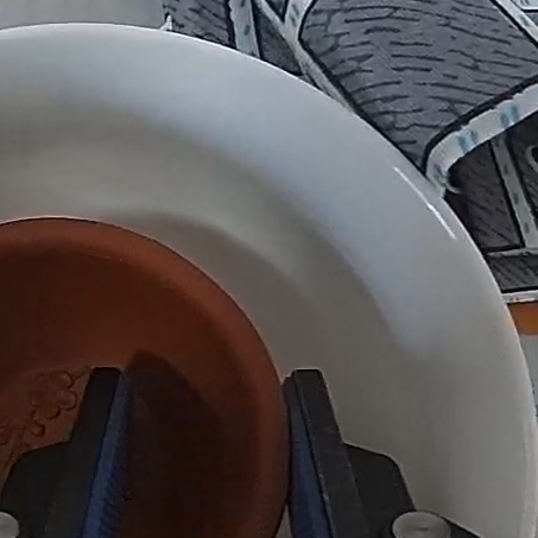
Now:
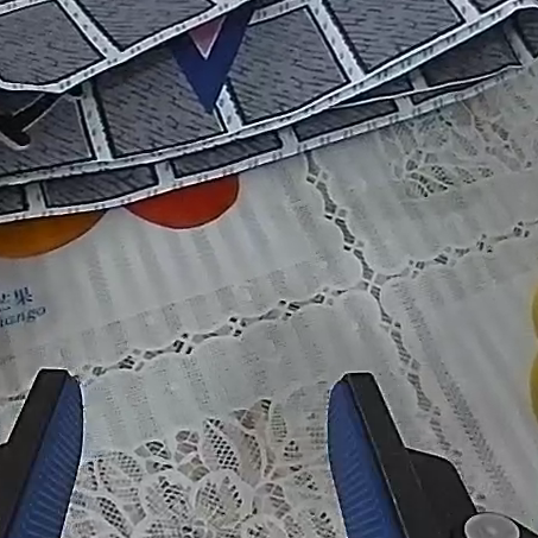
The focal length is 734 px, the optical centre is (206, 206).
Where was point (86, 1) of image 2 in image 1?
out of view
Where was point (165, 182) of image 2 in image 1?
out of view
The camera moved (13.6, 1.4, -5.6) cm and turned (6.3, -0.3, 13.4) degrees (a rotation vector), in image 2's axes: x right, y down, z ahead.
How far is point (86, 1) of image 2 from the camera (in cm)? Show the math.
Match in image 1: out of view, so can't triangulate
Depth by eye ~ 23.1 cm
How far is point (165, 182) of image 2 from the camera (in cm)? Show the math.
Match in image 1: out of view, so can't triangulate
Depth by eye ~ 21.5 cm
